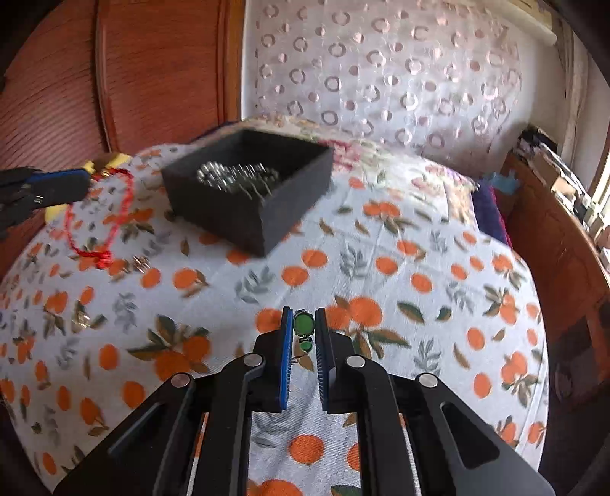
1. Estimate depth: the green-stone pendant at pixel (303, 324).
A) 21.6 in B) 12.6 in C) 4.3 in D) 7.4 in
C
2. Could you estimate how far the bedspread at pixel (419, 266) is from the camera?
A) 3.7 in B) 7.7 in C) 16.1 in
B
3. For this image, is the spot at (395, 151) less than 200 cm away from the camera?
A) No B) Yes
B
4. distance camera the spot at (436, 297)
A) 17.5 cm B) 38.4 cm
A
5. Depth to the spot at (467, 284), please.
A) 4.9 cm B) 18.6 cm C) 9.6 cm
B
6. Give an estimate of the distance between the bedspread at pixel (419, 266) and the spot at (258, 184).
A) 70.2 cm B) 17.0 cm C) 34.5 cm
B
